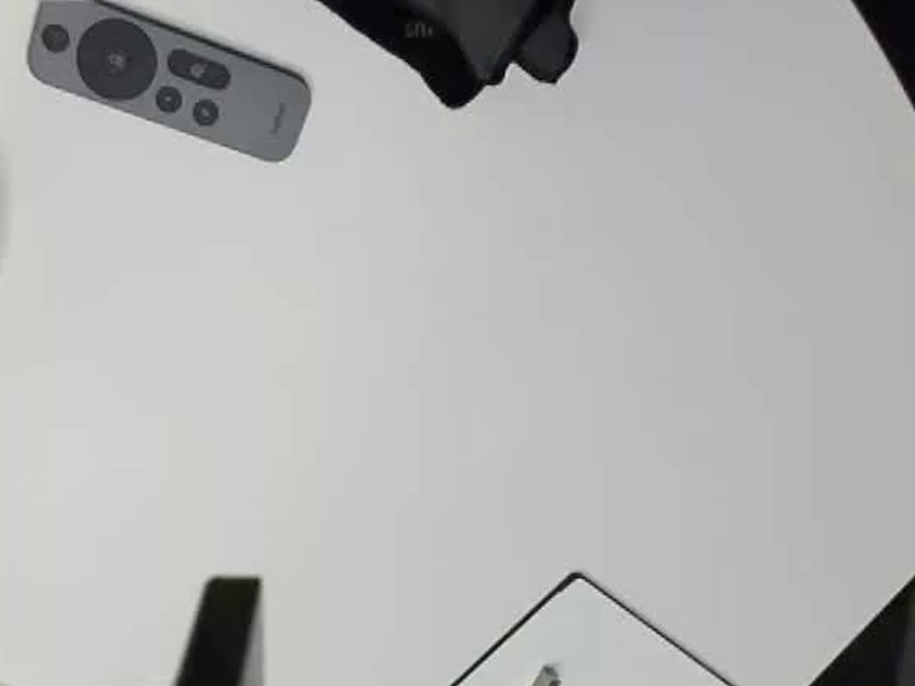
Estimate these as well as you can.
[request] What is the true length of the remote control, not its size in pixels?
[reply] About 140 mm
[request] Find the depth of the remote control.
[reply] About 596 mm
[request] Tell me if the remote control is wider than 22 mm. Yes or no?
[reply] Yes
